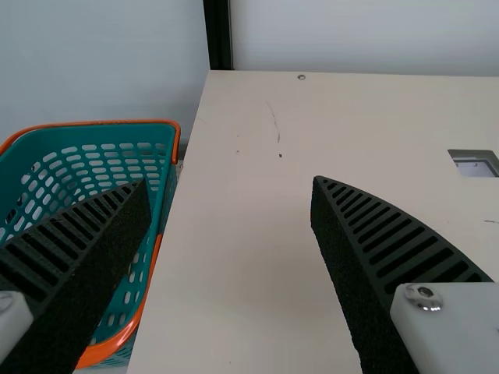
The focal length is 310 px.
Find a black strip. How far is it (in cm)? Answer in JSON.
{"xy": [214, 15], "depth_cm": 48.4}
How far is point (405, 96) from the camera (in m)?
0.495
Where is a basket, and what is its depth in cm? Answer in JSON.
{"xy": [56, 165], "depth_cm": 56.3}
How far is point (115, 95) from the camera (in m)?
0.672
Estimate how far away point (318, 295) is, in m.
0.283
